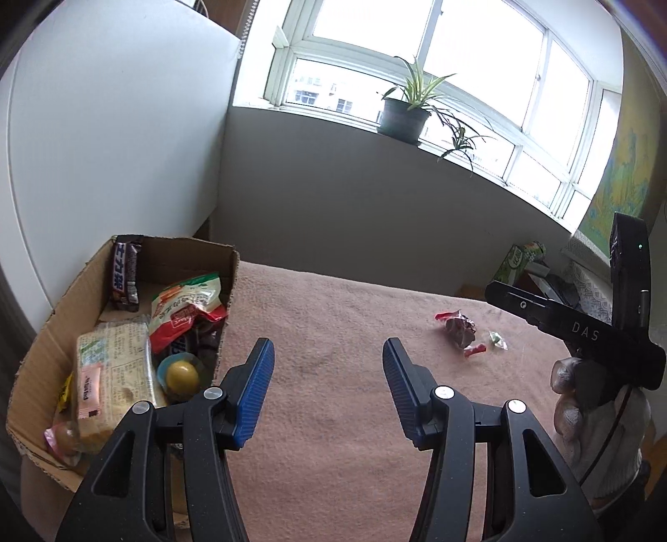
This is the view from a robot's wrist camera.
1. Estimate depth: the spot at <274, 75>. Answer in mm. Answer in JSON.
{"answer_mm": 1017}
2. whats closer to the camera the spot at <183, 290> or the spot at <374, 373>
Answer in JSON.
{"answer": "spot at <183, 290>"}
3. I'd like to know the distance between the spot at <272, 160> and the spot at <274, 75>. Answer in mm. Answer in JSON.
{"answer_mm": 814}
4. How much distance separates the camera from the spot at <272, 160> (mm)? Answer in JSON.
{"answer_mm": 665}
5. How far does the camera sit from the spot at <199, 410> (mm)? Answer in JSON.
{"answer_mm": 65}
